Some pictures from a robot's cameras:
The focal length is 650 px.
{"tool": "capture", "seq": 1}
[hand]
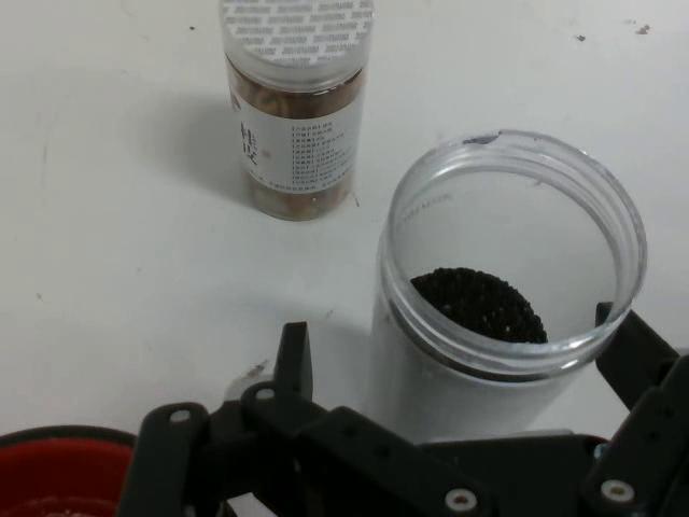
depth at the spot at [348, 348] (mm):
325
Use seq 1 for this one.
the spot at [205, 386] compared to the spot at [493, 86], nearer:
spot at [205, 386]
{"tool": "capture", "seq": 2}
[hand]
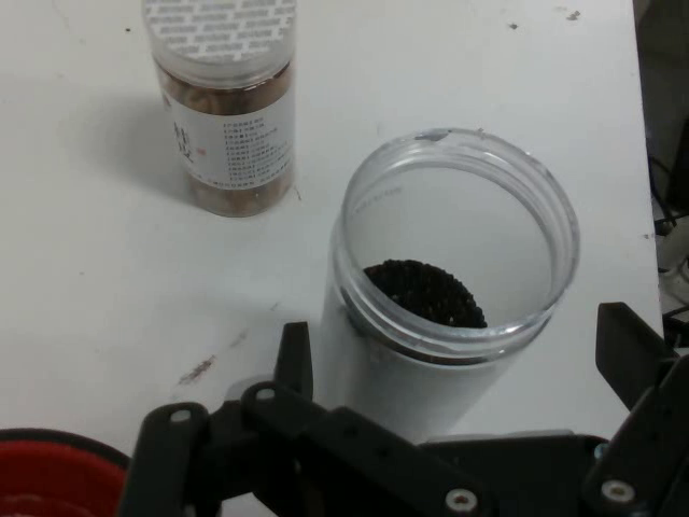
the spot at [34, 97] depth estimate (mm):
389
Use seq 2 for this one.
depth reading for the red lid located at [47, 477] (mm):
251
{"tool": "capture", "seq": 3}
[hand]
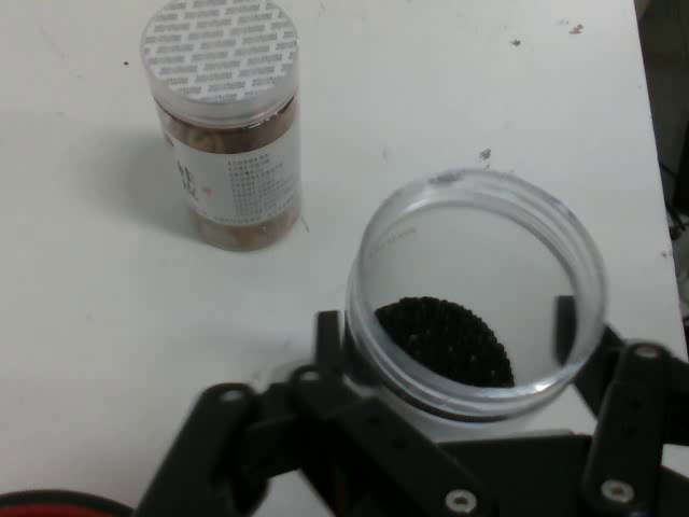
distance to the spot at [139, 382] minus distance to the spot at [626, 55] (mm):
-124
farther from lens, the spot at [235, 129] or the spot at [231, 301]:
spot at [231, 301]
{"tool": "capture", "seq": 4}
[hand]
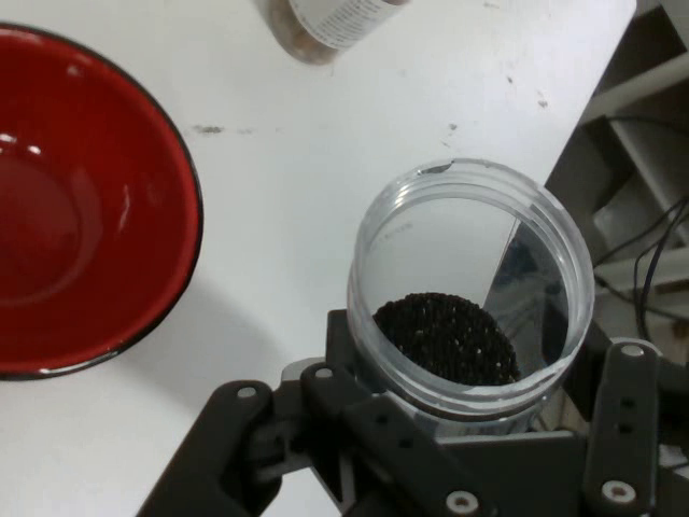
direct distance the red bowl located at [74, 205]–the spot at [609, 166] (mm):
1526
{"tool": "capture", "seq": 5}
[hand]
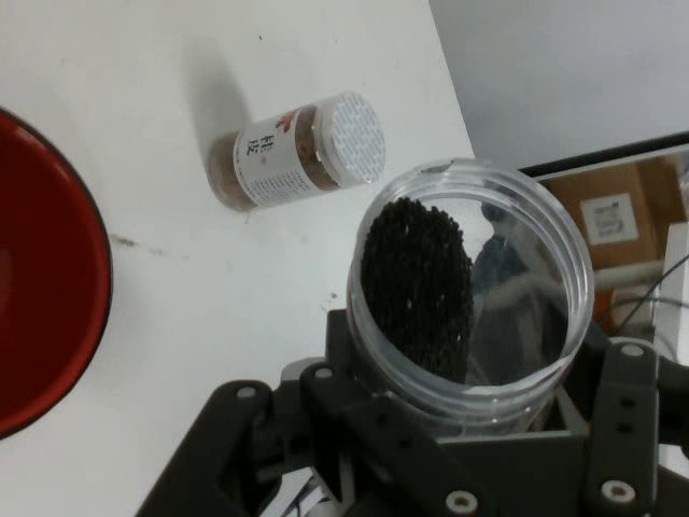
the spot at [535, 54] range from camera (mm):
1148
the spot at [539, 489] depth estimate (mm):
104
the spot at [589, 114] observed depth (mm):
1169
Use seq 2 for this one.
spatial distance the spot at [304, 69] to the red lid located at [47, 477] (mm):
277
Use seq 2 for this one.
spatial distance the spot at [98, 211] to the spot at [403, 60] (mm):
212
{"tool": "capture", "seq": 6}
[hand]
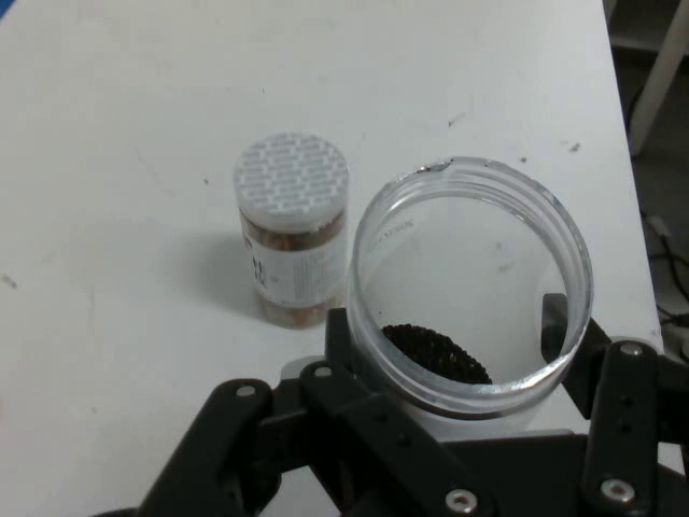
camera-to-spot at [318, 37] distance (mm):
628
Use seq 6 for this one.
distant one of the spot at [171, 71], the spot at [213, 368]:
spot at [171, 71]
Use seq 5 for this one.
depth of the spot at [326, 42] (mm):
635
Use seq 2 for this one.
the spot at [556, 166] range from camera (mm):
395
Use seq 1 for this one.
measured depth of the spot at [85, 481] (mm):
251
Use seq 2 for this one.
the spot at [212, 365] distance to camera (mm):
322
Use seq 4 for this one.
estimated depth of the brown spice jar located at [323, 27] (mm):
414
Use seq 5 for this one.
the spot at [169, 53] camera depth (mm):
469
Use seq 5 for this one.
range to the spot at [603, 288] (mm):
1326
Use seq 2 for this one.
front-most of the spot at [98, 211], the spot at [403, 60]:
spot at [98, 211]
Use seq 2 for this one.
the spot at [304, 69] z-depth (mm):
416
